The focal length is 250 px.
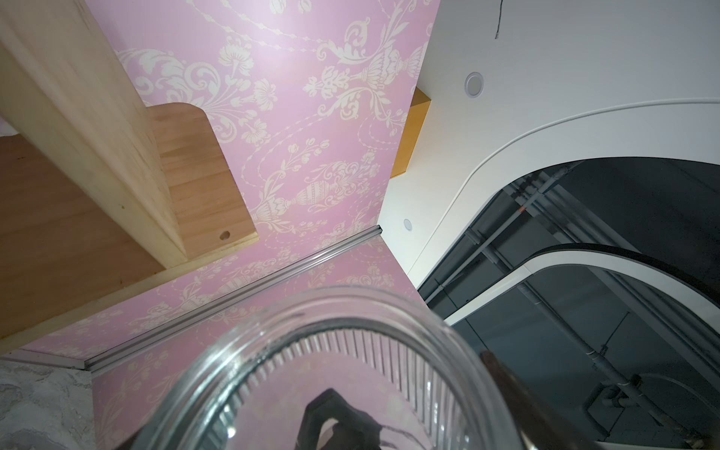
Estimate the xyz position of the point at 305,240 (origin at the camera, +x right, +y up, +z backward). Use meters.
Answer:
(-0.173, -0.060, -0.836)

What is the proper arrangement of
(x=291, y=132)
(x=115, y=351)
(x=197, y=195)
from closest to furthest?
(x=197, y=195) < (x=291, y=132) < (x=115, y=351)

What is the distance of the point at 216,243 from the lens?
0.194m

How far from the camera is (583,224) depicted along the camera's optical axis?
164.7 cm

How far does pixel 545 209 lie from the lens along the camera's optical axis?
1.808 m

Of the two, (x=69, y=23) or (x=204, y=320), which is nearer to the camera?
(x=69, y=23)

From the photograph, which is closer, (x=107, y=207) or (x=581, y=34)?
(x=107, y=207)

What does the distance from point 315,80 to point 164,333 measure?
2.612ft

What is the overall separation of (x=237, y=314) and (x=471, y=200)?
1.847 meters

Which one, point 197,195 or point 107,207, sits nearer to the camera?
point 107,207

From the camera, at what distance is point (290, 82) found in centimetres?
43.1

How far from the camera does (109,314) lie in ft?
1.968

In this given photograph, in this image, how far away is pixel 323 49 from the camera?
1.379ft

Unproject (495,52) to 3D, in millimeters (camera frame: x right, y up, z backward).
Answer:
(783, 898, -1432)

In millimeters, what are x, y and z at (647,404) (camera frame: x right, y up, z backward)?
(1974, -1164, -1711)

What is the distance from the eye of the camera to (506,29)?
134.0cm

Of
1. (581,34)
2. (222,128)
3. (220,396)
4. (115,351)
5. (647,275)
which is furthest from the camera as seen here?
(647,275)

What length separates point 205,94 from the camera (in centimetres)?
37.4

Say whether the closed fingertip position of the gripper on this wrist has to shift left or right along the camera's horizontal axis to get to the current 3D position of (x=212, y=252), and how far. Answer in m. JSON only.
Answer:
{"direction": "left", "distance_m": 0.110}

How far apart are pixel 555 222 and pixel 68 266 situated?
2279 millimetres

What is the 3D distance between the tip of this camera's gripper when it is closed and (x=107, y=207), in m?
0.141

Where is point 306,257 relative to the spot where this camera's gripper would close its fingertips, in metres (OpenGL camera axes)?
(-0.186, -0.073, -0.835)

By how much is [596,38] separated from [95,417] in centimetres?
210.2

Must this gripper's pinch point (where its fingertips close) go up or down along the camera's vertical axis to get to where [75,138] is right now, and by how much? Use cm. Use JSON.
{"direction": "up", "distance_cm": 8.2}

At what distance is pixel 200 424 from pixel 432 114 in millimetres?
2197

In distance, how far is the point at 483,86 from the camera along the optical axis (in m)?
1.570

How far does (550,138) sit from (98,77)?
177.7 cm
